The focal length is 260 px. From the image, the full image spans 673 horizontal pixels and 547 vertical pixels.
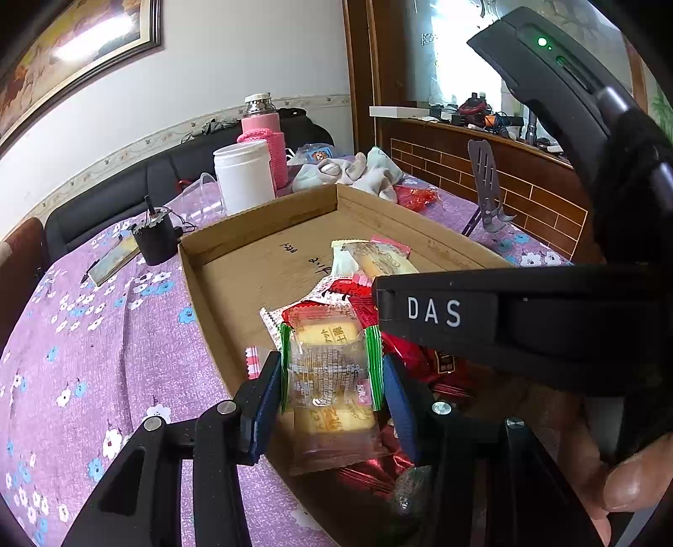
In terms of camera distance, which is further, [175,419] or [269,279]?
[269,279]

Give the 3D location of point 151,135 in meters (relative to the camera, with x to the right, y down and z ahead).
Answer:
(-1.052, -0.899, 1.020)

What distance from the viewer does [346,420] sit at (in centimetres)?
10.5

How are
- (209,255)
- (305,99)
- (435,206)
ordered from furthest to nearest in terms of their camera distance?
(305,99) > (435,206) > (209,255)

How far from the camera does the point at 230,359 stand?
15.8cm

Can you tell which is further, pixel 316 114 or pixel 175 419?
pixel 316 114

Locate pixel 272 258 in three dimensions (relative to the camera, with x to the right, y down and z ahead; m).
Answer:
(-0.060, -0.032, 0.253)

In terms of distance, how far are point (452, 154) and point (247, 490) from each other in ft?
3.504

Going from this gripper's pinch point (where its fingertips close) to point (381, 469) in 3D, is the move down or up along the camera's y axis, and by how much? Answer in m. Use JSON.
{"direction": "down", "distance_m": 0.047}

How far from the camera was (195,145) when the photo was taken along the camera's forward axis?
108.2 centimetres

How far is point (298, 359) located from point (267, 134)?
0.400m

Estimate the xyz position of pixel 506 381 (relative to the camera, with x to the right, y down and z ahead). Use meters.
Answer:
(0.116, 0.061, 0.136)

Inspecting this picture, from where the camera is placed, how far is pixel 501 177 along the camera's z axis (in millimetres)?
667

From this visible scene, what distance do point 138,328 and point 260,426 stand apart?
0.202 metres

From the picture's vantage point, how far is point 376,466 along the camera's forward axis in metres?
0.097

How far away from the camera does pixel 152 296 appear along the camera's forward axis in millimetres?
228

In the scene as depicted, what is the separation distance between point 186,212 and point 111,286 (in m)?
0.193

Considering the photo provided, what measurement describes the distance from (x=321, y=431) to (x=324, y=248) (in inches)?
7.44

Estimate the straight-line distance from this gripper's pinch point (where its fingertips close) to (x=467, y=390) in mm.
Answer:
86

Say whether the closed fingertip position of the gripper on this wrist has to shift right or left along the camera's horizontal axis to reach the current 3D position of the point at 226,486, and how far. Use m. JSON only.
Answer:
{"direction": "left", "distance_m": 0.025}

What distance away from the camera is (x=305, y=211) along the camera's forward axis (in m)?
0.303

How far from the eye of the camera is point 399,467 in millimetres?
96

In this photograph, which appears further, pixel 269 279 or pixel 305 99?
pixel 305 99

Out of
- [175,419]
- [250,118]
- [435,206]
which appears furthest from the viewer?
[250,118]

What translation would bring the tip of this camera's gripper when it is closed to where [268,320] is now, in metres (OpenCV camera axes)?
(-0.047, -0.012, 0.057)

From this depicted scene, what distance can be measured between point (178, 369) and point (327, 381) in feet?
0.420

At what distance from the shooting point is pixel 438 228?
0.726 feet
